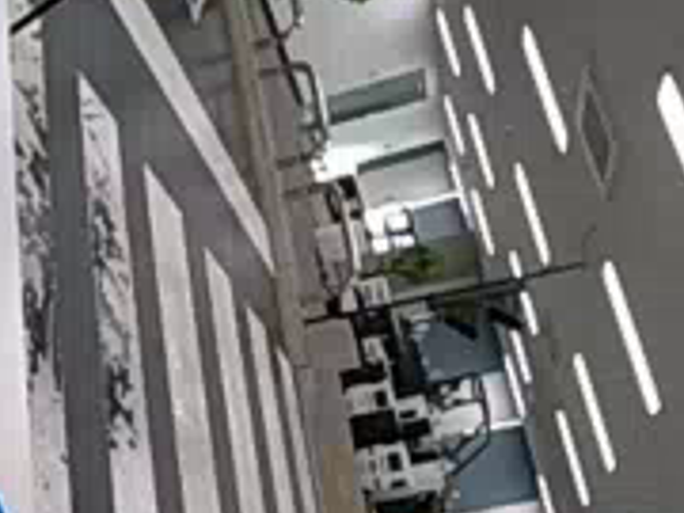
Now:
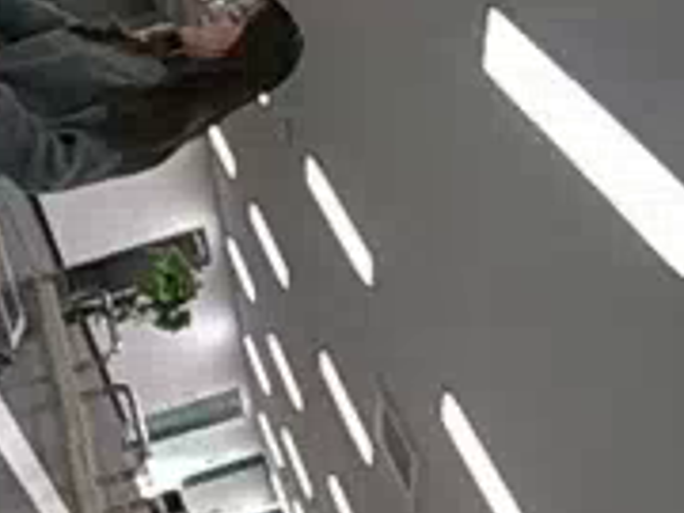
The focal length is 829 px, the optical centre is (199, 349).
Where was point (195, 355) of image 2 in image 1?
[381, 30]
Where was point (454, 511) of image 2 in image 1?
[650, 204]
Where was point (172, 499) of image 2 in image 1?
[348, 184]
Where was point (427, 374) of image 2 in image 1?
[647, 51]
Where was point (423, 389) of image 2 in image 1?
[641, 72]
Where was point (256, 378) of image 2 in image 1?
[446, 56]
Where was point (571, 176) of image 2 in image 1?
out of view
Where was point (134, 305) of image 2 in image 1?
out of view
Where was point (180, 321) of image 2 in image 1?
out of view
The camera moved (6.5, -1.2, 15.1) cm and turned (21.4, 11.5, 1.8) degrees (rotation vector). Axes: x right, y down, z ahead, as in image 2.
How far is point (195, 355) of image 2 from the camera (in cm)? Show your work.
In image 1: (381, 30)
Lens distortion: small
Corrected for the turn = (381, 30) rotated by (-21.4, -11.5, -1.8) degrees = (199, 356)
Parallax in x = 199 - 195 = 4 px, too small to triangulate
Depth by eye ≈ 910.0 cm
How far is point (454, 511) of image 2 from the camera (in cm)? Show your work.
In image 1: (650, 204)
Lens distortion: small
Corrected for the turn = (650, 204) rotated by (-21.4, -11.5, -1.8) degrees = (453, 507)
Parallax in y = 507 - 511 = -4 px, too small to triangulate
Depth by eye ≈ 562.2 cm
